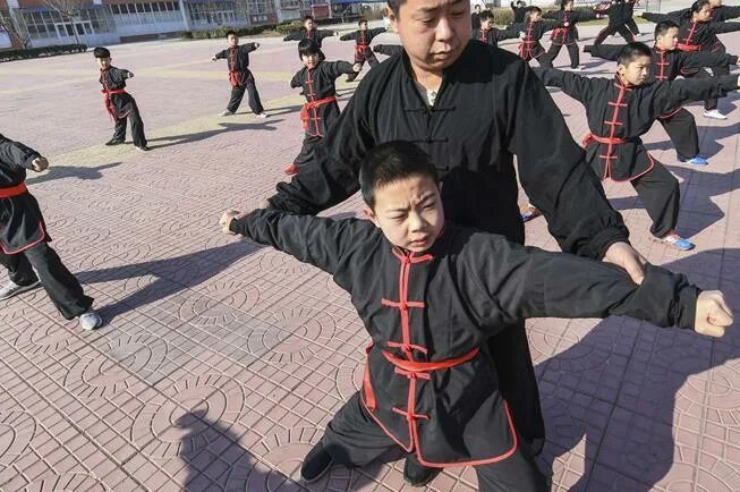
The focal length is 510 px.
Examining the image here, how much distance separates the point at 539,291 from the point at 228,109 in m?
11.7

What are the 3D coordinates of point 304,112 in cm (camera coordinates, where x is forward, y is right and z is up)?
(761, -97, 201)

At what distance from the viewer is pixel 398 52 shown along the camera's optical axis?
2.15 metres

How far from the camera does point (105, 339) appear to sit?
14.0 ft

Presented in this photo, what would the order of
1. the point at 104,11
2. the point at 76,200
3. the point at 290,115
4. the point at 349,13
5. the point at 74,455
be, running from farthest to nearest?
1. the point at 349,13
2. the point at 104,11
3. the point at 290,115
4. the point at 76,200
5. the point at 74,455

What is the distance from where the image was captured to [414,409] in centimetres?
207

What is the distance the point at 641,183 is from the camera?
15.9 ft

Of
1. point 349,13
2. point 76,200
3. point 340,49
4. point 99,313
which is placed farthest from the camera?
point 349,13

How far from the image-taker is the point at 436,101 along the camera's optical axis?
6.29 ft

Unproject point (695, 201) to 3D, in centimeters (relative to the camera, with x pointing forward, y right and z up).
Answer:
(564, 375, 52)

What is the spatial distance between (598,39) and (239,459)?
8970mm

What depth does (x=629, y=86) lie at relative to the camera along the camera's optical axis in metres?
4.68

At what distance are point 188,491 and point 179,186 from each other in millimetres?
5857

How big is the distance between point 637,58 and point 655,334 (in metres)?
2.61

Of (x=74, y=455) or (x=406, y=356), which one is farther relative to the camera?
(x=74, y=455)

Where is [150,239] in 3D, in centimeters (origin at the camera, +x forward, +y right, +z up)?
(610, -259, 8)

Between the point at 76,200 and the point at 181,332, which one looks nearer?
the point at 181,332

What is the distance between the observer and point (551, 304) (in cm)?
161

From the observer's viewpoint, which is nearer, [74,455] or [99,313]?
[74,455]

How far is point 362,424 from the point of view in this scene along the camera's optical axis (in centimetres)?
256

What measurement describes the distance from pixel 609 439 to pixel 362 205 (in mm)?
4369

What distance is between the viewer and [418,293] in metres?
1.91

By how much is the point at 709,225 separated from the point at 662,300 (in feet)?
15.1
